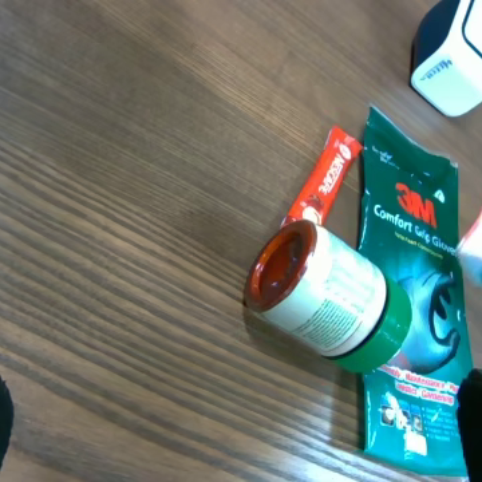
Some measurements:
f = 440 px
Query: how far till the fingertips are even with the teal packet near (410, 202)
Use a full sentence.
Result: The fingertips would draw even with the teal packet near (410, 202) after a forward move of 295 mm.
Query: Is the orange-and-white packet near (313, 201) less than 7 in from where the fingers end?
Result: No.
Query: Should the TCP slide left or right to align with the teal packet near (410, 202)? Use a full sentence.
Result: From the hand's current position, the teal packet near (410, 202) is to the right.
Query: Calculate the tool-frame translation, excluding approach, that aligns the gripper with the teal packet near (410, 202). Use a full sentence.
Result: In the gripper's frame, pointing the fingers straight at the teal packet near (410, 202) calls for a shift of 155 mm right and 68 mm down.
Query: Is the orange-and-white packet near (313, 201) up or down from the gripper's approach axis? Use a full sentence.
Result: To aim directly at the orange-and-white packet near (313, 201), the end effector must shift, in its own frame, down.
